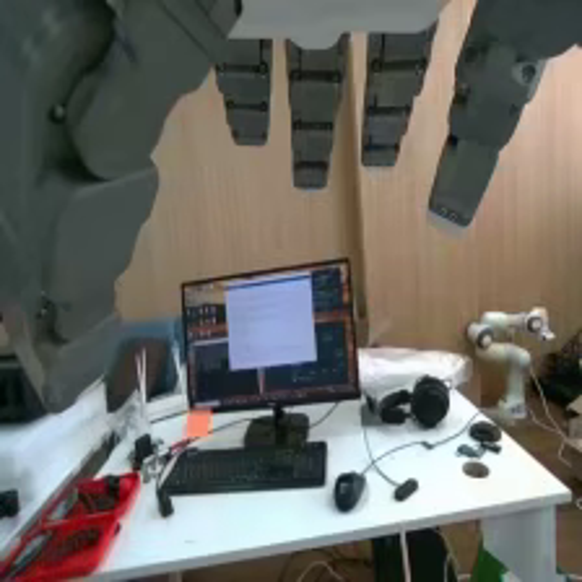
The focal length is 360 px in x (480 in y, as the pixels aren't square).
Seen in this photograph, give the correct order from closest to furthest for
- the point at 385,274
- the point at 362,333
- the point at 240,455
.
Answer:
the point at 240,455 < the point at 362,333 < the point at 385,274

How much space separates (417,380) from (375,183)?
5.145 ft

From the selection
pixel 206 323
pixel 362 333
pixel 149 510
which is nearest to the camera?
pixel 149 510

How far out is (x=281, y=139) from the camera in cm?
266.9

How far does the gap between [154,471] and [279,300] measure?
1.689ft

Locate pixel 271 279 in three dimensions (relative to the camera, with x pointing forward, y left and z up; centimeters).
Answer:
(108.8, 7.1, 2.4)

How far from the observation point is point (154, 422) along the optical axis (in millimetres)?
1309

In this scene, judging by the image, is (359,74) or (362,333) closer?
(362,333)

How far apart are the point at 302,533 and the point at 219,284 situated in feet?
1.958

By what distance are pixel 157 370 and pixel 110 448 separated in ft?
3.390

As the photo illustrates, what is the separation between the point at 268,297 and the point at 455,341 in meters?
1.964

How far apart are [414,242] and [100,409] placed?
6.781ft

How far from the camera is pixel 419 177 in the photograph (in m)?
2.494

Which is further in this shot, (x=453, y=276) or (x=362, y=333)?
(x=453, y=276)

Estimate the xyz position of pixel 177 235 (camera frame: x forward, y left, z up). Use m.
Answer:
(2.694, 0.884, 0.312)

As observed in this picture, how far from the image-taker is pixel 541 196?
8.622 feet

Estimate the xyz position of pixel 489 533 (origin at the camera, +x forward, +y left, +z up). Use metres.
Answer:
(0.805, -0.445, -0.420)

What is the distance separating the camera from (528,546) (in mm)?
769

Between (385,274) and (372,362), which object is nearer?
(372,362)

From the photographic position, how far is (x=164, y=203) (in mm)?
2680

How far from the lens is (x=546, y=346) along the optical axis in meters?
2.727

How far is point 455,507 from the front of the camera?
0.748m

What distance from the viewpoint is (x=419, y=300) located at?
8.352 ft
